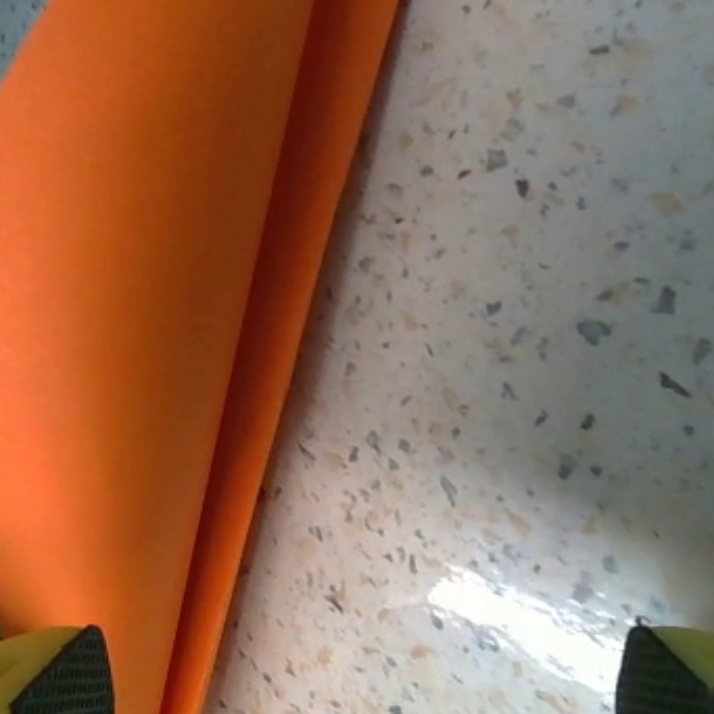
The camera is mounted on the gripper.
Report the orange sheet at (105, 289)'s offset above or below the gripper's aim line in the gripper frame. The TCP, moving up or down in the end effector's frame to center on the orange sheet at (105, 289), needs to go 3.5 centimeters up.
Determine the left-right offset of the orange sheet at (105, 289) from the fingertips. Roughly 3.3 centimeters left for the orange sheet at (105, 289).
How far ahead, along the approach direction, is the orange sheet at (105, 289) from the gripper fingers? Around 2.9 centimeters to go.
